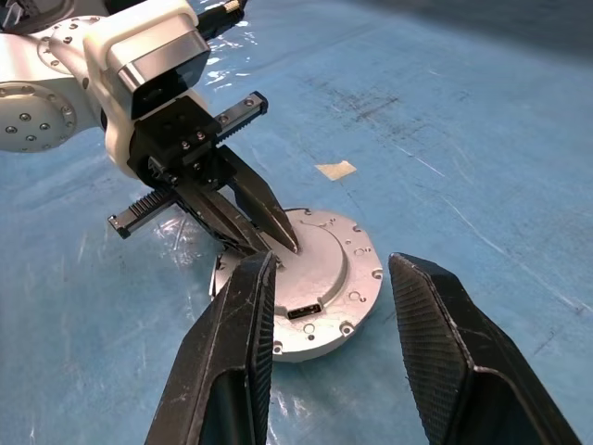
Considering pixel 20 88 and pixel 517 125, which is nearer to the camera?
pixel 20 88

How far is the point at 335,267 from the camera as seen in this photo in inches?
7.51

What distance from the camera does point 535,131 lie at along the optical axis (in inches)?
12.04

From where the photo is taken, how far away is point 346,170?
12.22 inches

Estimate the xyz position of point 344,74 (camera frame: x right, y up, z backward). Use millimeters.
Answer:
(63, 177, -433)

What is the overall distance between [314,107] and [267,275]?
13.39 inches

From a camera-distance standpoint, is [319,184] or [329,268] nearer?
[329,268]

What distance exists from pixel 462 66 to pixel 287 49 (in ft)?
0.775

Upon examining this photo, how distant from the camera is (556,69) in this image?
0.367m

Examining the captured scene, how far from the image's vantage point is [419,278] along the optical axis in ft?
0.259

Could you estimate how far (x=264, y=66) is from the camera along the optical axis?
1.600 ft

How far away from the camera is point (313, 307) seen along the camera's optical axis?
179mm

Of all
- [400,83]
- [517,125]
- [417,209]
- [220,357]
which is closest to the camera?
[220,357]

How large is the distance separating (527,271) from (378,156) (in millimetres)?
147

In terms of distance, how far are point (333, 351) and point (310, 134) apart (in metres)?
0.219

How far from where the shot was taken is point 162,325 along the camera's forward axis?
0.759 feet

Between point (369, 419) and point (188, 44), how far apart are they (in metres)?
0.187

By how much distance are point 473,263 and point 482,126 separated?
155mm

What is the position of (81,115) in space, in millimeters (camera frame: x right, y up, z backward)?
(-127, 65, -219)

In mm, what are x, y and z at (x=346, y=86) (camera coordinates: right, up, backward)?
(62, 155, -412)

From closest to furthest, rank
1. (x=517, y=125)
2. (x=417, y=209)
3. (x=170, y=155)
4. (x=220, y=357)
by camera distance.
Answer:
(x=220, y=357) < (x=170, y=155) < (x=417, y=209) < (x=517, y=125)

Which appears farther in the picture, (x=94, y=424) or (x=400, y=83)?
(x=400, y=83)

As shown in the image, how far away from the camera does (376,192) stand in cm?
28.5
